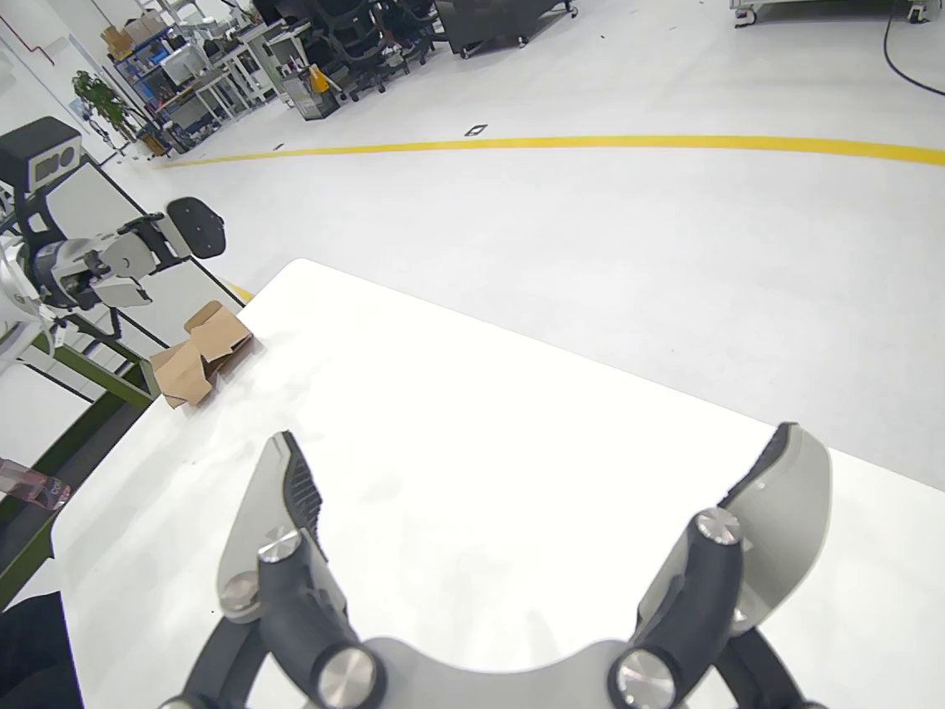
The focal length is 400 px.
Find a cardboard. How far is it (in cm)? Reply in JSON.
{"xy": [185, 369], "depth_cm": 56.6}
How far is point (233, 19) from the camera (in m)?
2.785
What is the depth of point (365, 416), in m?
0.437
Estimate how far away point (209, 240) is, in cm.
37.1
